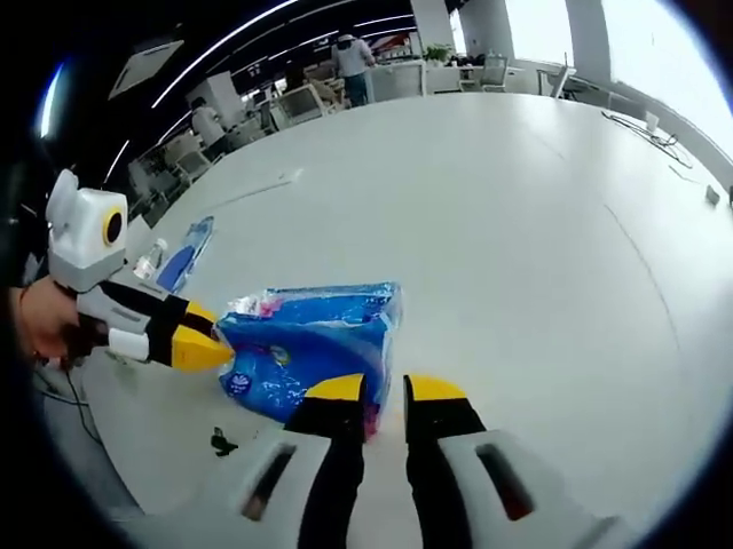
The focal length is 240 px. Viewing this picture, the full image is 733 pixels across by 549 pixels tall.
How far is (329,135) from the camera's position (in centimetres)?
54.0

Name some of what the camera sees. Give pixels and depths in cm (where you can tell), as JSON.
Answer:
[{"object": "clear bottle", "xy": [149, 261]}, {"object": "standing person", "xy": [351, 60]}, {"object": "flat blue packet", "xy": [186, 253], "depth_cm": 30.8}]

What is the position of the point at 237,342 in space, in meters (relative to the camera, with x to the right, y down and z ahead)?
(-0.100, 0.054, 0.144)

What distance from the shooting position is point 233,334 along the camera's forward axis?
142mm

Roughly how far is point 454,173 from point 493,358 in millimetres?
229

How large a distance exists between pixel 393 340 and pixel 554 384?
0.11 meters

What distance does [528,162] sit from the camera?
0.27 m

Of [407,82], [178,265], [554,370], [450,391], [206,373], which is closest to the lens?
[450,391]

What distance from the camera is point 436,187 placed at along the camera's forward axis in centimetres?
26.3

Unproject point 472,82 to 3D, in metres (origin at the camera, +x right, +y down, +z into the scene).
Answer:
(1.096, -2.170, 2.078)

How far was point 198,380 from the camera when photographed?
0.522 feet

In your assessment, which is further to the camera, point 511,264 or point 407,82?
point 407,82

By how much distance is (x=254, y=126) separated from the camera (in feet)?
9.00

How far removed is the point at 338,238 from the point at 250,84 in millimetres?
4008

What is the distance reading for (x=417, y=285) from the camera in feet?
0.59

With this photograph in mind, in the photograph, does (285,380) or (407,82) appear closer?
(285,380)

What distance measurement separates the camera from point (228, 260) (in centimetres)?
27.2

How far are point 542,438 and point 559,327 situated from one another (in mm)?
75
